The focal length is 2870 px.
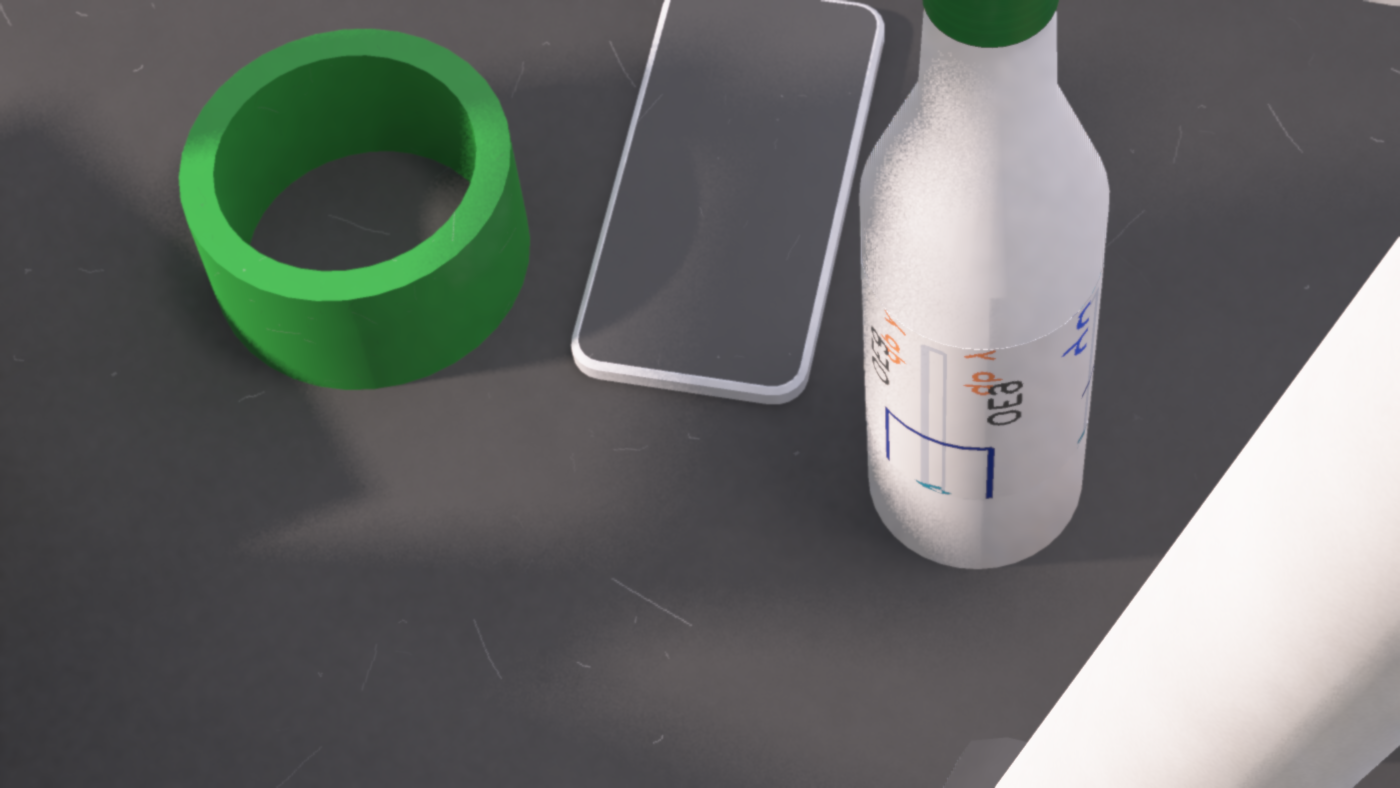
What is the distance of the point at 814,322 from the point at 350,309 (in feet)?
0.44

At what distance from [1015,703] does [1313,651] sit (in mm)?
367

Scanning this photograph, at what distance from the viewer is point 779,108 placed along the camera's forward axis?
87.1cm

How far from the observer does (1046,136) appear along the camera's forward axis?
0.66 m

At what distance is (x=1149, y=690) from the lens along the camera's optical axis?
46.1cm

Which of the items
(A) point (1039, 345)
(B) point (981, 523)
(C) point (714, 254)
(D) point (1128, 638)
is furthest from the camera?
(C) point (714, 254)

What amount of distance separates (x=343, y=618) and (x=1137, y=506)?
0.734ft

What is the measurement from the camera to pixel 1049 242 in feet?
2.20

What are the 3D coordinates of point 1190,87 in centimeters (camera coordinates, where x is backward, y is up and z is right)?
(-87.5, 9.3, 14.9)

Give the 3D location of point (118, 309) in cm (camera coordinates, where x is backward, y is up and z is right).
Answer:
(-85.9, 2.5, -17.4)

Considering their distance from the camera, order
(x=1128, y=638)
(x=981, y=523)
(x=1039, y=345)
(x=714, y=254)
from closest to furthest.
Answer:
1. (x=1128, y=638)
2. (x=1039, y=345)
3. (x=981, y=523)
4. (x=714, y=254)

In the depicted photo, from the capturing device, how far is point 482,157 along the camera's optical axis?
2.689 ft

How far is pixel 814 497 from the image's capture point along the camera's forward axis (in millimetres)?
810

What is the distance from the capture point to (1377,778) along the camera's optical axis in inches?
29.75

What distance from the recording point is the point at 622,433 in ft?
2.71

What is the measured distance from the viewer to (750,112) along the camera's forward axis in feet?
2.86

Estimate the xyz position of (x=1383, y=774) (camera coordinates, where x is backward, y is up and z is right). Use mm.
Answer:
(-756, -100, 180)

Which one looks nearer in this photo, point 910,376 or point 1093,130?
point 910,376

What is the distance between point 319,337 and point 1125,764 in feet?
1.27

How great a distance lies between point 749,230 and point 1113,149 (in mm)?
114

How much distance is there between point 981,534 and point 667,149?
0.17 m

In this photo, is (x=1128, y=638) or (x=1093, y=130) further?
(x=1093, y=130)

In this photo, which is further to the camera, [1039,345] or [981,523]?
[981,523]
